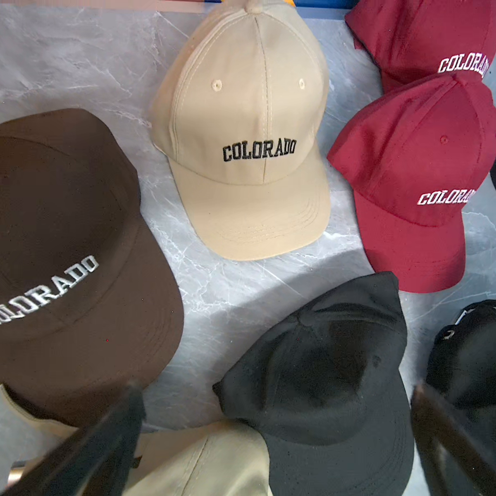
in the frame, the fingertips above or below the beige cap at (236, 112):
Below.
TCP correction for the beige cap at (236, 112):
Left by 3.7 centimeters / up by 7.4 centimeters.
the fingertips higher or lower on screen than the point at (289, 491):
Higher.
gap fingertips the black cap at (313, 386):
14.6 centimeters.
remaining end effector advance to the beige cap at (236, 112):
20.6 centimeters.
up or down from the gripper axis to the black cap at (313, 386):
Down.
